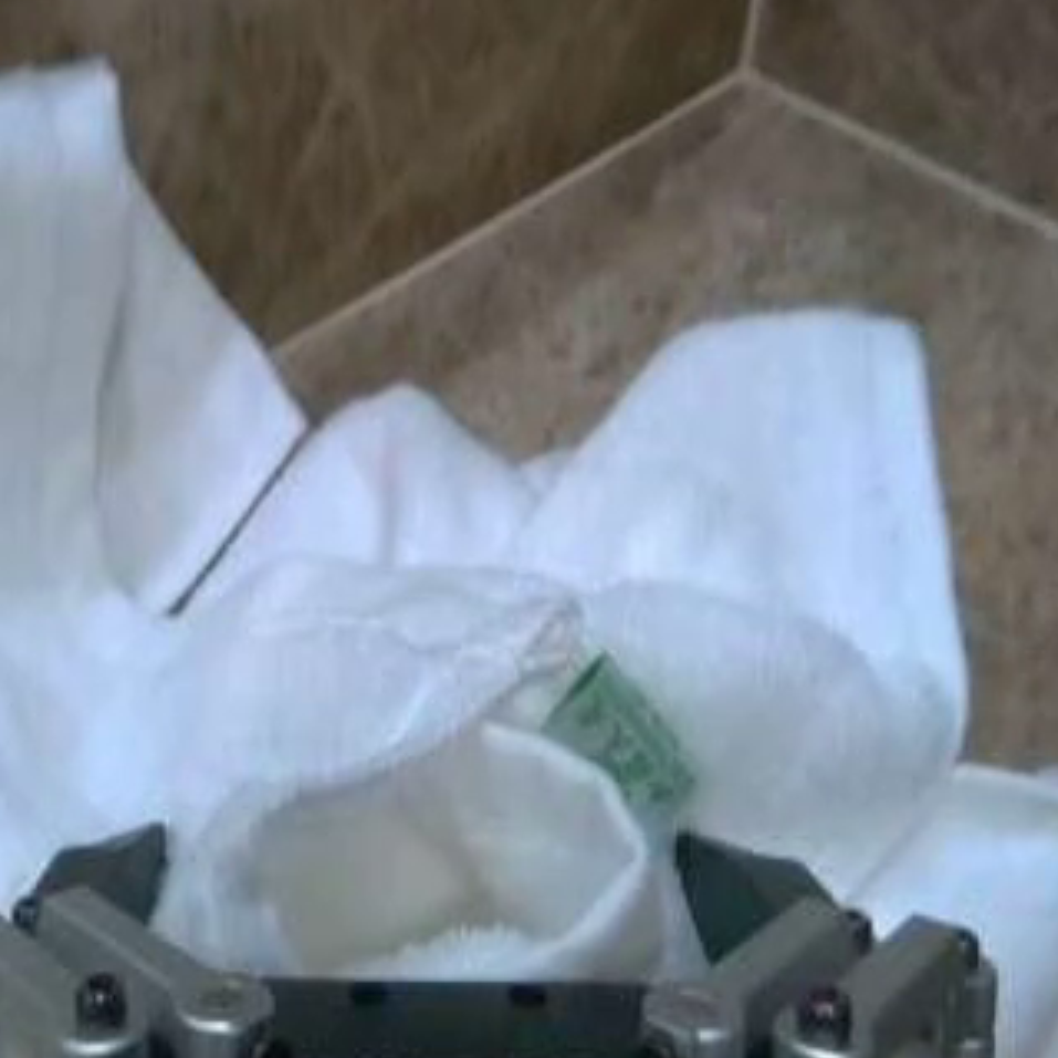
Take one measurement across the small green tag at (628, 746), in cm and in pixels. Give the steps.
Actual size ~ 2.6 cm
Endpoints: (572, 690), (682, 800)
Size in pixels = sqrt((682 - 572)**2 + (800 - 690)**2) = 156 px
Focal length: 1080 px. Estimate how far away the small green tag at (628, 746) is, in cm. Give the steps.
Depth = focal length * actual size / size in pixels = 1080 * 2.6 / 156 = 18.0 cm
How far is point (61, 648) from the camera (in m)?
0.244
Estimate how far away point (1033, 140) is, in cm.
44.3
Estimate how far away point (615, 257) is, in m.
0.431
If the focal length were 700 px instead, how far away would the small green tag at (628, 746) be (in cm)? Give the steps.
Depth = focal length * actual size / size in pixels = 700 * 2.6 / 156 = 11.7 cm
